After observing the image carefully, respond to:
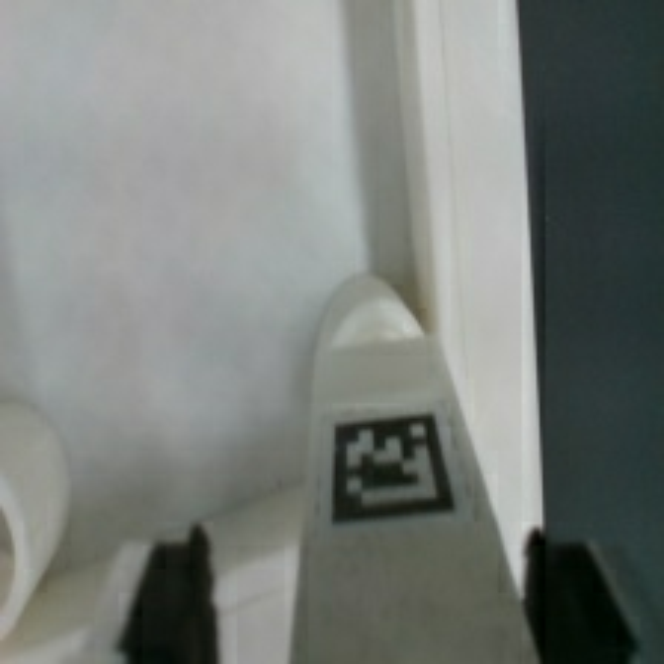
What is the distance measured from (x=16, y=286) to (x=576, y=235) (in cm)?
18.3

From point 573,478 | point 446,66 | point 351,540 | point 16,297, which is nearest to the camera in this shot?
point 351,540

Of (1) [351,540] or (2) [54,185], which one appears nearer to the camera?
(1) [351,540]

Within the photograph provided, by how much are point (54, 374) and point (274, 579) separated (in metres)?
0.079

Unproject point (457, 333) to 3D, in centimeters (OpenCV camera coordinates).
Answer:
(3.4, 0.1, 13.3)

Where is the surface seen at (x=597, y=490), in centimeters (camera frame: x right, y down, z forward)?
(9.7, 3.4, 17.5)

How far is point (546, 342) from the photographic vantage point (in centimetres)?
16.7

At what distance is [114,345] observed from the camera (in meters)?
0.149

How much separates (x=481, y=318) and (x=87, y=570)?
13.1 centimetres

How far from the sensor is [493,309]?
0.437 feet

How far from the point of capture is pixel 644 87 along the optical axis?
160mm

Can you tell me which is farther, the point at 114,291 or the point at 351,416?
the point at 114,291

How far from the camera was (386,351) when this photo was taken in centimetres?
11.2

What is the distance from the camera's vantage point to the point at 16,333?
146 millimetres

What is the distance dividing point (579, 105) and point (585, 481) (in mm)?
77

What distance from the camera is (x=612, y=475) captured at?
0.576 feet

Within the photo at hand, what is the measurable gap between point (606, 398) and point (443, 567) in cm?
12.8

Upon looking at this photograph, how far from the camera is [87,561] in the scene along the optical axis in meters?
0.154

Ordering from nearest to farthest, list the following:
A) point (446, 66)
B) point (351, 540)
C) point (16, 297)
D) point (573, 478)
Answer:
1. point (351, 540)
2. point (446, 66)
3. point (16, 297)
4. point (573, 478)

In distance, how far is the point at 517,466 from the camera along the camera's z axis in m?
0.140

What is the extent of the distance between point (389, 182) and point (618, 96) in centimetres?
8.1

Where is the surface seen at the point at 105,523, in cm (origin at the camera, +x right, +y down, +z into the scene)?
(-7.6, 3.6, 15.4)
